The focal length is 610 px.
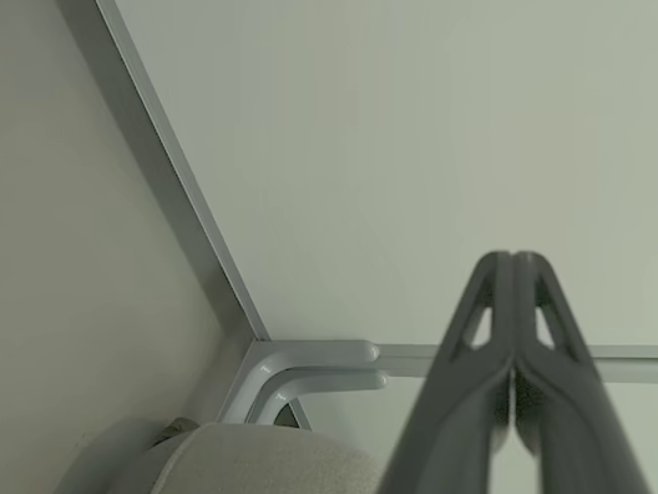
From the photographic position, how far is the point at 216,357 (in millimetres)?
955

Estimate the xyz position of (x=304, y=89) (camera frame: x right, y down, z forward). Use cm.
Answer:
(-2.1, -16.2, 64.6)

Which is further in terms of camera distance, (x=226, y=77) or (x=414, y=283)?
(x=414, y=283)

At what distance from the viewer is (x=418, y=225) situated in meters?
0.719

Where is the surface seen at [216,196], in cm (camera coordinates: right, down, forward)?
(-12.6, -6.1, 77.5)

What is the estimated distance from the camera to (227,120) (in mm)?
697

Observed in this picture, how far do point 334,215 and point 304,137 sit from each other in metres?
0.105

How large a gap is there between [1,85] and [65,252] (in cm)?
17.1

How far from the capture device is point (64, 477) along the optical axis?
69.9 centimetres

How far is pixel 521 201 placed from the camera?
2.149 ft

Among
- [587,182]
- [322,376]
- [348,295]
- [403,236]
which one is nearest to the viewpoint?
[587,182]

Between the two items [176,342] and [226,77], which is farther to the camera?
[176,342]

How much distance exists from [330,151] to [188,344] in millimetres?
368

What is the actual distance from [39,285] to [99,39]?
276 mm

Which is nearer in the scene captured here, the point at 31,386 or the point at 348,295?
the point at 31,386

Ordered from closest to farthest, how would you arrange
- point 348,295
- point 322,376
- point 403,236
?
1. point 403,236
2. point 348,295
3. point 322,376

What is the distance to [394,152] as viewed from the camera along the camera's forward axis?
0.663 metres

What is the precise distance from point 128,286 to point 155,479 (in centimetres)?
23.4

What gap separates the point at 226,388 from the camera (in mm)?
979

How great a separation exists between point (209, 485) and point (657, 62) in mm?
588

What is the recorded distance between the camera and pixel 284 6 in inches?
23.34

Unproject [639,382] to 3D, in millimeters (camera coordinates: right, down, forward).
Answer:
(426, 190, 774)

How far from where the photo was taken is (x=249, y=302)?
887 millimetres
